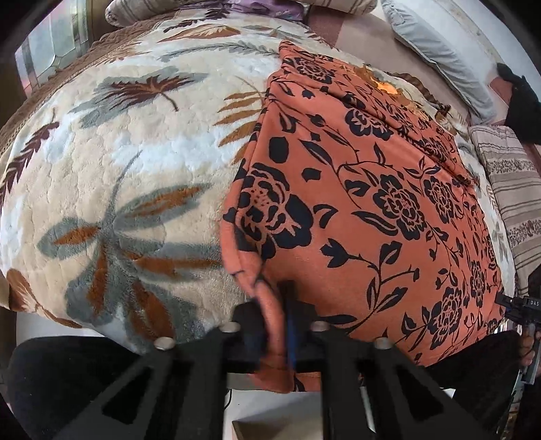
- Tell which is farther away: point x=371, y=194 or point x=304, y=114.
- Point x=304, y=114
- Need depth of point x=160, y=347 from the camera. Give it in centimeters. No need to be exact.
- ~6cm
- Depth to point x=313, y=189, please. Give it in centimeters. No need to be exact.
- ~15cm
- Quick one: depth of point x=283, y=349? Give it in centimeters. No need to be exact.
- ~8cm
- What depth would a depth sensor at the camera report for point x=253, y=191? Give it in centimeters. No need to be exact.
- ~13cm
